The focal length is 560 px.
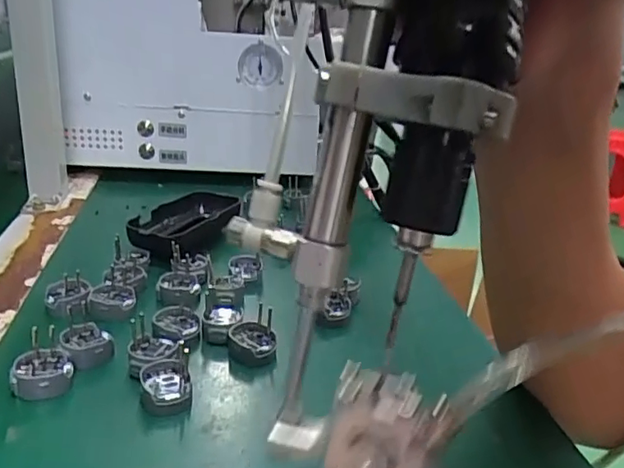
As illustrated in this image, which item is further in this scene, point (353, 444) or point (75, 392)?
point (75, 392)

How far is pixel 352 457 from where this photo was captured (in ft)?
0.538

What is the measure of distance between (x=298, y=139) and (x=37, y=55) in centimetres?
30.1

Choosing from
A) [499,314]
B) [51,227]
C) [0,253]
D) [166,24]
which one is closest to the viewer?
[499,314]

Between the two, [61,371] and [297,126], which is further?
[297,126]

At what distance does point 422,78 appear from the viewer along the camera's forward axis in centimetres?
13.9

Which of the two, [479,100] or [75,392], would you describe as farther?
[75,392]

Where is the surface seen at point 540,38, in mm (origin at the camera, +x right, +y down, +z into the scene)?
(66, -56, 161)

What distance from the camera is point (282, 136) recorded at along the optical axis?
0.666 metres

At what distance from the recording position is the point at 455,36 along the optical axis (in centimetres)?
14.6

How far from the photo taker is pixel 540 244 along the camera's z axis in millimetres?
232

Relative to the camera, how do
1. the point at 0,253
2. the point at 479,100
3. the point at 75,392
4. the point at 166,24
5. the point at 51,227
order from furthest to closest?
1. the point at 166,24
2. the point at 51,227
3. the point at 0,253
4. the point at 75,392
5. the point at 479,100

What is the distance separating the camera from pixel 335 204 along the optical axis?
6.33 inches

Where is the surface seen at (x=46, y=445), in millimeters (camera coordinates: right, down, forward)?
(-119, 95, 248)

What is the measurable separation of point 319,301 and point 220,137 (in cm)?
51.3

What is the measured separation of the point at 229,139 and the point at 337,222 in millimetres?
515

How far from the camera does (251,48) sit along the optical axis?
0.596m

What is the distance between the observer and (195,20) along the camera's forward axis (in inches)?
21.77

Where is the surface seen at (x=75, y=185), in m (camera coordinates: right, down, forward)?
(-0.251, -0.051, 0.589)

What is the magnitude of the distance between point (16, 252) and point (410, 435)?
37.3 centimetres

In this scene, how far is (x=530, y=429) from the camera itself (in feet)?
0.953

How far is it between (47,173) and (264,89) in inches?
9.31

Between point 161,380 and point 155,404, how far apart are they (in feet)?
0.052
